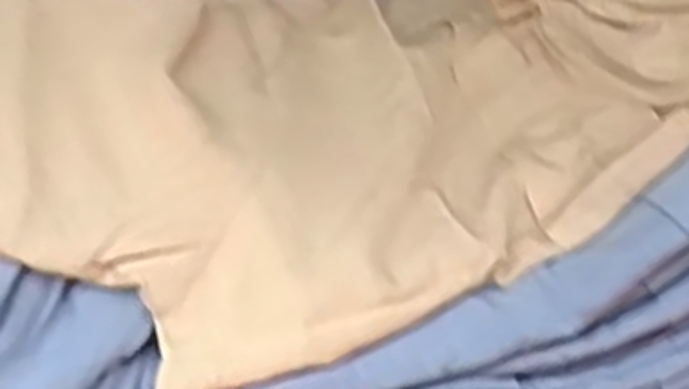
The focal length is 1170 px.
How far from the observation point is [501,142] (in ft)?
2.200

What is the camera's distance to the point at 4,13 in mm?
618

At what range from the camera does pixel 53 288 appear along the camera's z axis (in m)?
0.594

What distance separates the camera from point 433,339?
57.4 centimetres

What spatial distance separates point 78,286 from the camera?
1.982 feet

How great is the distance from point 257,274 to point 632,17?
24.4 cm

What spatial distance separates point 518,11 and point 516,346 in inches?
8.94

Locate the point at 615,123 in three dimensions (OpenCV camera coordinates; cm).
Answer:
(14.7, -3.8, 62.6)

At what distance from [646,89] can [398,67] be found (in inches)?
5.50

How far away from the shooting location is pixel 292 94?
0.648m

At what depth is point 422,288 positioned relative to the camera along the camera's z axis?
0.571 m

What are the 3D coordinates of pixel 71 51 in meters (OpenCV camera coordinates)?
(-0.141, -0.074, 0.611)

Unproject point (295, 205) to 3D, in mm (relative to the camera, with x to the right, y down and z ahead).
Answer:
(-24, 5, 584)

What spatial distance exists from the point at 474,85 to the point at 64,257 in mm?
260

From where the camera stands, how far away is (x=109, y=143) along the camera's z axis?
1.963 ft

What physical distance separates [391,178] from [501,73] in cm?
12.8

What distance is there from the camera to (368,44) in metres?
0.679
